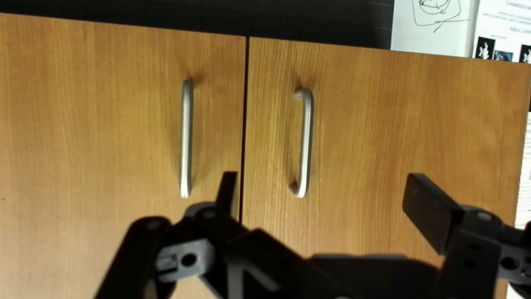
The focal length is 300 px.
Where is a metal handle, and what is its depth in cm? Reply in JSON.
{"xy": [303, 94], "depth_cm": 27.4}
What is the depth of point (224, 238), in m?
0.10
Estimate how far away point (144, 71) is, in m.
0.27
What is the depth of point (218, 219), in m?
0.11
